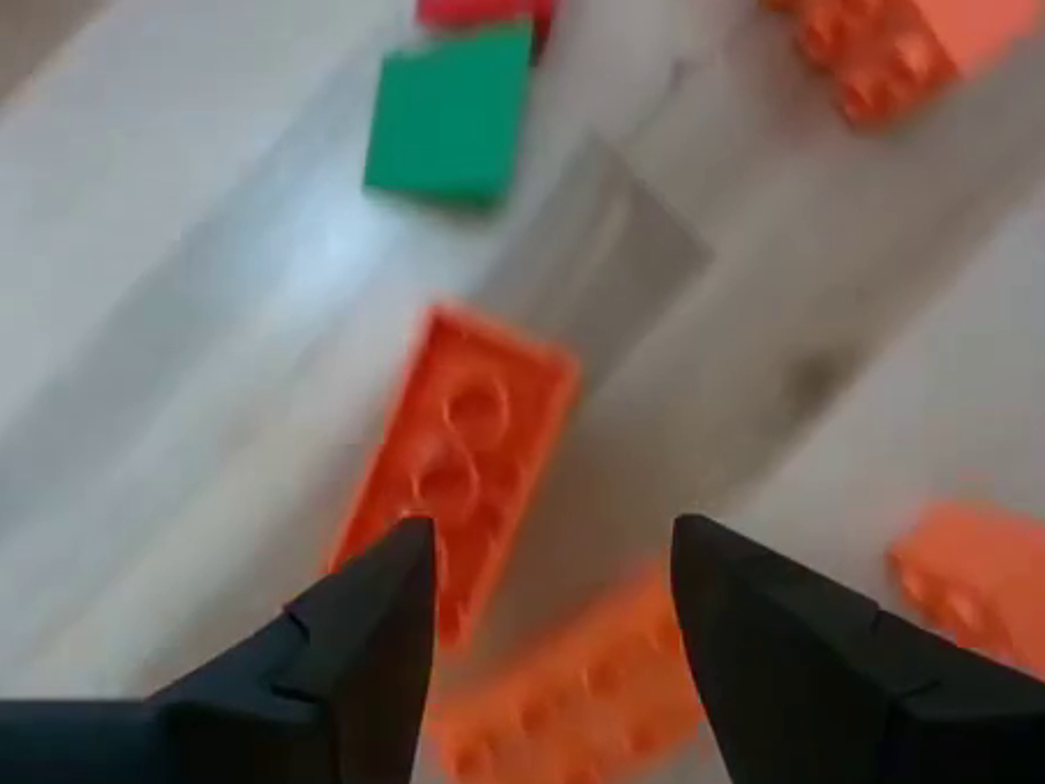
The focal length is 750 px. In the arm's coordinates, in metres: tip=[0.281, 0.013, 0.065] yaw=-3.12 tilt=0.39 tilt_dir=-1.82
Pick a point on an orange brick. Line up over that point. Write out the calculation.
Orange brick: at (458, 463)
Spot straight below the gripper: (511, 522)
Offset right in the picture ≈ -0.011 m
Offset up in the picture ≈ 0.012 m
Picture right, in the arm's axes = (cos(yaw), sin(yaw)) = (cos(-3.12), sin(-3.12)) = (-1.000, -0.022)
Picture up, in the arm's axes = (-sin(yaw), cos(yaw)) = (0.022, -1.000)
Move = offset right × picture right + offset up × picture up = -0.011 × (-1.000, -0.022) + 0.012 × (0.022, -1.000) = (0.011, -0.012) m
Target = tip + move = (0.281, 0.013) + (0.011, -0.012) = (0.292, 0.001) m
Length of the move = √(0.011² + (-0.012)²) = 0.016 m
Lined up before the move (within 0.02 m)? 0.016 < 0.02, so yes
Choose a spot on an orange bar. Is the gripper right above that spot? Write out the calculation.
Orange bar: at (581, 718)
Spot straight below the gripper: (511, 522)
Offset right in the picture ≈ 0.015 m
Offset up in the picture ≈ -0.041 m
Picture right, in the arm's axes = (cos(yaw), sin(yaw)) = (cos(-3.12), sin(-3.12)) = (-1.000, -0.022)
Picture up, in the arm's axes = (-sin(yaw), cos(yaw)) = (0.022, -1.000)
Move = offset right × picture right + offset up × picture up = 0.015 × (-1.000, -0.022) + (-0.041) × (0.022, -1.000) = (-0.016, 0.041) m
Target = tip + move = (0.281, 0.013) + (-0.016, 0.041) = (0.265, 0.054) m
Length of the move = √((-0.016)² + 0.041²) = 0.044 m
Lined up (within 0.02 m)? 0.044 ≥ 0.02, so no
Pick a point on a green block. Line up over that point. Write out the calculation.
Green block: at (454, 84)
Spot straight below the gripper: (511, 522)
Offset right in the picture ≈ -0.011 m
Offset up in the picture ≈ 0.092 m
Picture right, in the arm's axes = (cos(yaw), sin(yaw)) = (cos(-3.12), sin(-3.12)) = (-1.000, -0.022)
Picture up, in the arm's axes = (-sin(yaw), cos(yaw)) = (0.022, -1.000)
Move = offset right × picture right + offset up × picture up = -0.011 × (-1.000, -0.022) + 0.092 × (0.022, -1.000) = (0.013, -0.092) m
Target = tip + move = (0.281, 0.013) + (0.013, -0.092) = (0.294, -0.079) m
Length of the move = √(0.013² + (-0.092)²) = 0.093 m
Lined up before the move (within 0.02 m)? 0.093 ≥ 0.02, so no
